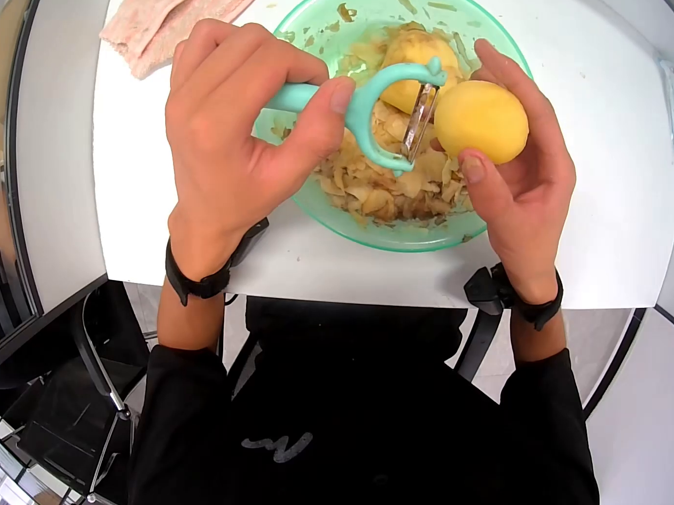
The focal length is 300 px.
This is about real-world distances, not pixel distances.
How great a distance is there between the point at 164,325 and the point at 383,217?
257mm

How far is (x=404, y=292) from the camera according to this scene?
32.7 cm

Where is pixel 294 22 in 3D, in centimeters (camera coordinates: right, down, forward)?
(-2.8, -17.2, 17.1)

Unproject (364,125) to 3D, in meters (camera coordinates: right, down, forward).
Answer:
(0.014, -0.063, 0.139)

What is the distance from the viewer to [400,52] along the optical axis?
199 mm

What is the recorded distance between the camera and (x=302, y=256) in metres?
0.32

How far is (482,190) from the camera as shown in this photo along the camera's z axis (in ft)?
0.45

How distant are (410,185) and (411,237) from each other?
0.154 feet

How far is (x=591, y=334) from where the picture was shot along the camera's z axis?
1.14 meters

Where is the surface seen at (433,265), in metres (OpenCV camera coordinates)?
(0.106, 0.014, 0.315)

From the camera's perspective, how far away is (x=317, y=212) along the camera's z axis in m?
0.23

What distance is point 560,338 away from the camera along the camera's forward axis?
10.90 inches

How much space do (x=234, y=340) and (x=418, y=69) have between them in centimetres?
124.8

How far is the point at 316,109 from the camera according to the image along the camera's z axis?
0.394 feet

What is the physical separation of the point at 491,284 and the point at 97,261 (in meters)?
0.46

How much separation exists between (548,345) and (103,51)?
65.4 centimetres

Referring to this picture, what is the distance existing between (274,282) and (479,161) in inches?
9.89

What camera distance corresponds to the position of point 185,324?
275 mm
